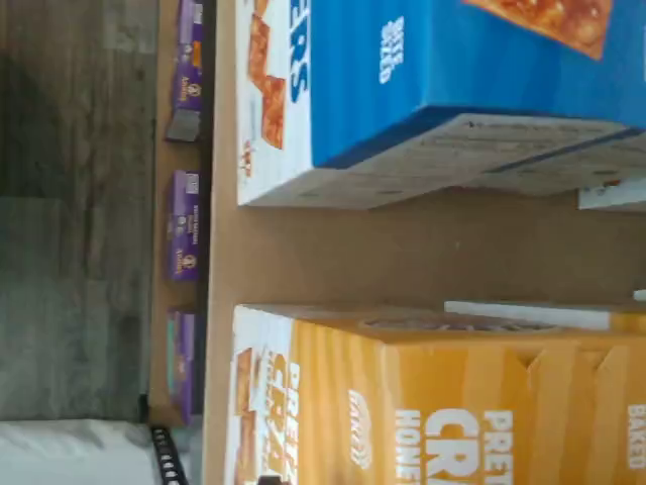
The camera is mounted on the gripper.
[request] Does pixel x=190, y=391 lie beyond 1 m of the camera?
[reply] no
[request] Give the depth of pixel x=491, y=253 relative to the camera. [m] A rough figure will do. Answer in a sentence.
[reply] Pixel x=491, y=253 has a depth from the camera of 0.37 m.
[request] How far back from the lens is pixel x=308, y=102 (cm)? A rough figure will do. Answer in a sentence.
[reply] Pixel x=308, y=102 is at a depth of 20 cm.
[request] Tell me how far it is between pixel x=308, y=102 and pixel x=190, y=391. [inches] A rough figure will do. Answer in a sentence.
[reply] Measured in 3D, the distance from pixel x=308, y=102 to pixel x=190, y=391 is 25 in.
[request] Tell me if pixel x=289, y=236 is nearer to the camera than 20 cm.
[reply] no
